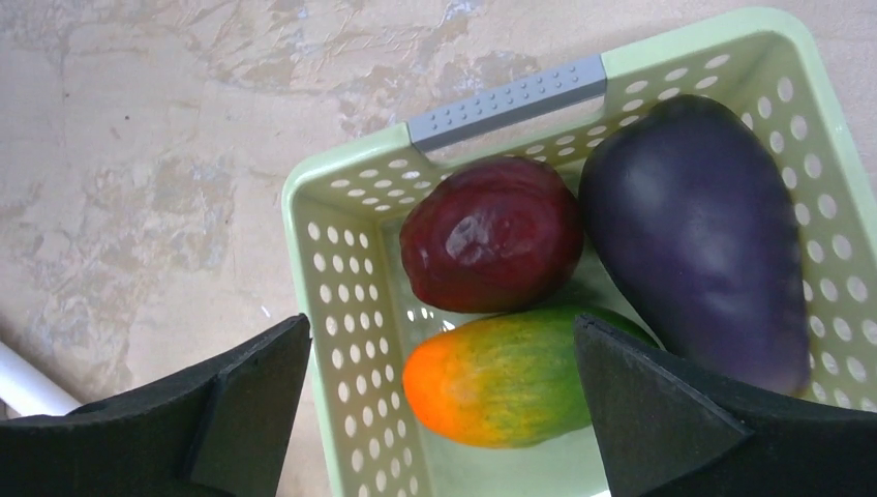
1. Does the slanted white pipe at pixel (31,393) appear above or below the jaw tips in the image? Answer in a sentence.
The slanted white pipe at pixel (31,393) appears below the jaw tips in the image.
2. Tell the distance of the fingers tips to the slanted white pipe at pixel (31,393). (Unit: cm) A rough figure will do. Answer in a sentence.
The gap between the jaw tips and the slanted white pipe at pixel (31,393) is about 34 centimeters.
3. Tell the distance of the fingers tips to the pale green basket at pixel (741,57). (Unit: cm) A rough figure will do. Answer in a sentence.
The gap between the jaw tips and the pale green basket at pixel (741,57) is about 15 centimeters.
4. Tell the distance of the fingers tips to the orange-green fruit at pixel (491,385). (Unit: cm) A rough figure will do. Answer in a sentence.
The gap between the jaw tips and the orange-green fruit at pixel (491,385) is about 6 centimeters.
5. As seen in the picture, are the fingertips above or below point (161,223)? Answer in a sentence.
In the picture, the fingertips are below point (161,223).
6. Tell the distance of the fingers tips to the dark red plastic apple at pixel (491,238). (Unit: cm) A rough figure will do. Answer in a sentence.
The gap between the jaw tips and the dark red plastic apple at pixel (491,238) is about 6 centimeters.
